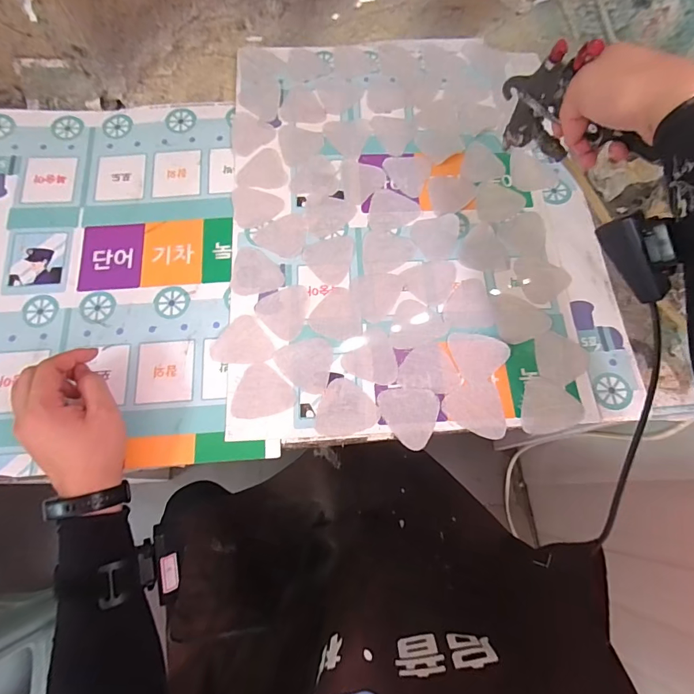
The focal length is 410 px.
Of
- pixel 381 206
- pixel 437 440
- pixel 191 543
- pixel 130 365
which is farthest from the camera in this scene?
pixel 437 440

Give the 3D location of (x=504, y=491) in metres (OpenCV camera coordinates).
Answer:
(0.411, 0.376, 1.079)

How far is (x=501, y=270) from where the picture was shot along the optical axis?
1.571ft

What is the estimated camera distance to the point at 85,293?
0.483 metres

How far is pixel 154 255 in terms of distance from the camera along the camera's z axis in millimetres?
490

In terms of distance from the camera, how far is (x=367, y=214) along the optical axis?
499 millimetres

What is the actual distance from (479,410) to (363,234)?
240 mm

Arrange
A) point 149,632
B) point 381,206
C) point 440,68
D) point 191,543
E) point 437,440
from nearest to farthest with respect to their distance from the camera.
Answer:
point 149,632 → point 381,206 → point 440,68 → point 191,543 → point 437,440

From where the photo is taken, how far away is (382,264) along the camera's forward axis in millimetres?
481

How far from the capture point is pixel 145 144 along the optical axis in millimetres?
531

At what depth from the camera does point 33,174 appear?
1.704ft

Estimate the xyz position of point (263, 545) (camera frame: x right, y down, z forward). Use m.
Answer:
(-0.132, 0.312, 0.650)

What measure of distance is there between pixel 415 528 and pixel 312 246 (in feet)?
1.326

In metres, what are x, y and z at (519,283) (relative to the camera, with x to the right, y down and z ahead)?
(0.197, -0.073, 0.474)

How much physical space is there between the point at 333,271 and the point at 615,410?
33.4cm

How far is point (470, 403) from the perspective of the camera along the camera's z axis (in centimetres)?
42.8

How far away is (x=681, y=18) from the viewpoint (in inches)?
20.44

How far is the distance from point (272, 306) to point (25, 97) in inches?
17.76

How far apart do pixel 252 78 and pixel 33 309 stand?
0.399 meters

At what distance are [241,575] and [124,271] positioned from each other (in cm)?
45.3

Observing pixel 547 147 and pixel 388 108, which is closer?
pixel 547 147

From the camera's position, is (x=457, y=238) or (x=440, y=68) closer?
(x=457, y=238)
